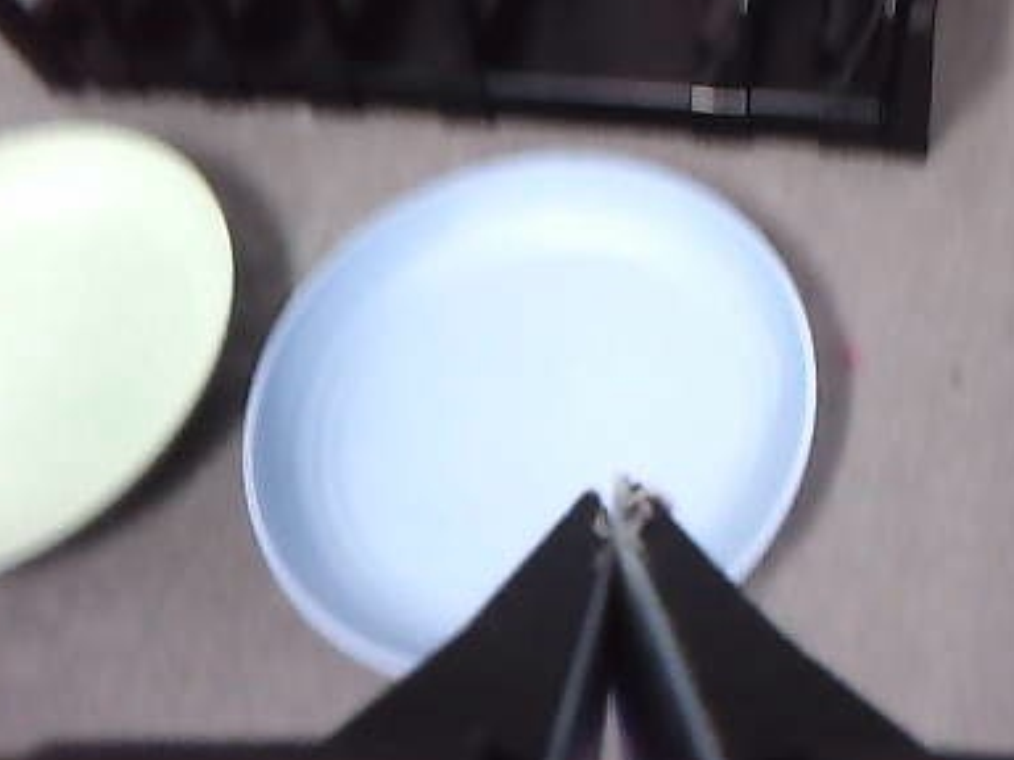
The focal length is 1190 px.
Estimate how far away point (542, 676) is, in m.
0.089
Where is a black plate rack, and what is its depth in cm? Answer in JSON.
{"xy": [769, 17], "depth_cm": 48.7}
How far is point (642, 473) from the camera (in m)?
0.408
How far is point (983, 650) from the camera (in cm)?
36.0
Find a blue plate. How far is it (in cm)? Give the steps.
Location: (550, 325)
Edge pixels: (247, 472), (807, 317)
Size in the image = sqrt((807 - 247)^2 + (472 - 317)^2) = 581 px
Actual size: about 20.2 cm
Depth = focal length * actual size / size in the image = 1190 * 20.2 / 581 = 41.4 cm
